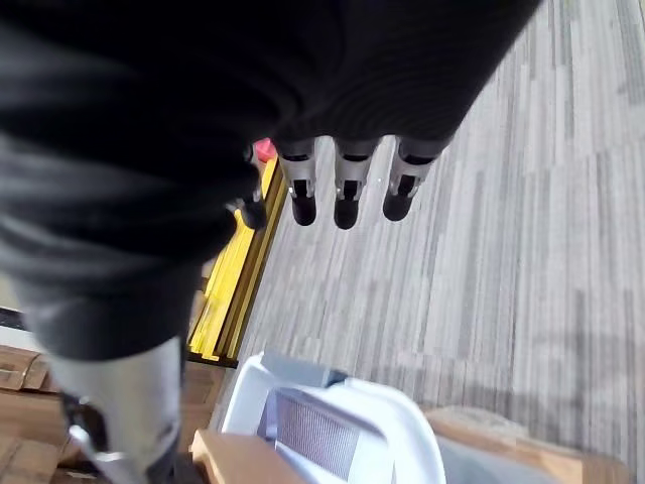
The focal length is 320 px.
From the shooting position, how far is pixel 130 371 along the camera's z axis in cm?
8.7

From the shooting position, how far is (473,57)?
3.08 inches

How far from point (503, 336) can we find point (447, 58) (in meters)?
0.650

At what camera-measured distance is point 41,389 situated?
1.423 metres

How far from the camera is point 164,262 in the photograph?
0.075m

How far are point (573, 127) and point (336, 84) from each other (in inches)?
29.94

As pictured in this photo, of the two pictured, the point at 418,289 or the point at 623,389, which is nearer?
the point at 623,389

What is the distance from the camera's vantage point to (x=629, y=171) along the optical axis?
1.674 feet

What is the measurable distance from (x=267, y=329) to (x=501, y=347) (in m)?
1.080

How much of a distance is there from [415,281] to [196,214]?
81.5cm

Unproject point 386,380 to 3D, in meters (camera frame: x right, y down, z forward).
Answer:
(0.201, 0.308, 0.809)

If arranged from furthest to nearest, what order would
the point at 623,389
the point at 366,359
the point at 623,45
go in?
the point at 366,359 > the point at 623,45 > the point at 623,389

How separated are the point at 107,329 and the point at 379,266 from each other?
3.050ft

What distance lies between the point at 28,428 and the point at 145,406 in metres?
1.726

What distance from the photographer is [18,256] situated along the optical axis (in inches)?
2.63

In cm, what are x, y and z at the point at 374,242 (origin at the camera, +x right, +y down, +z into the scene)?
(21.7, -5.2, 102.5)

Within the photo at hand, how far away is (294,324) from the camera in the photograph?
1.296 metres

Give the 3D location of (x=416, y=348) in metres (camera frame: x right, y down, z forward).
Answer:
(0.261, 0.213, 0.760)

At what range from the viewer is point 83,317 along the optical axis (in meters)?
0.075

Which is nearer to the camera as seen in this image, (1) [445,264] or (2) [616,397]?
(2) [616,397]

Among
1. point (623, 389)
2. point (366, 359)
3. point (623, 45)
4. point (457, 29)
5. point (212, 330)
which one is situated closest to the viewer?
point (457, 29)

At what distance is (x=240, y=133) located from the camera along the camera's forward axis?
73 mm
